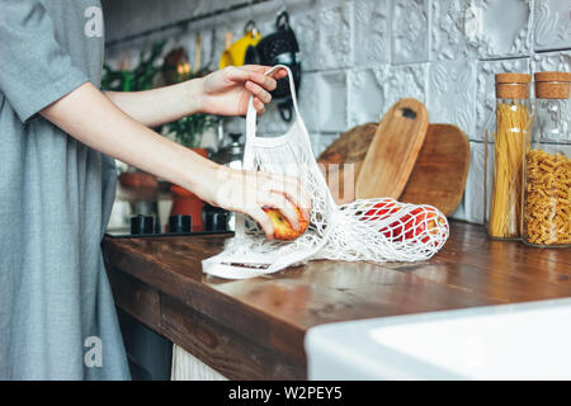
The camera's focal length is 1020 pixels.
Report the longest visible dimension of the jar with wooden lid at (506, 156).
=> 0.3 meters
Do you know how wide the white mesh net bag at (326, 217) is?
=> 0.3 meters
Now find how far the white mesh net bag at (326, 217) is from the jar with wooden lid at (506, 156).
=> 0.4 meters
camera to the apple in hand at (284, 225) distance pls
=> 1.6 meters
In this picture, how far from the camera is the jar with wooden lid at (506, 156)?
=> 1.9 meters
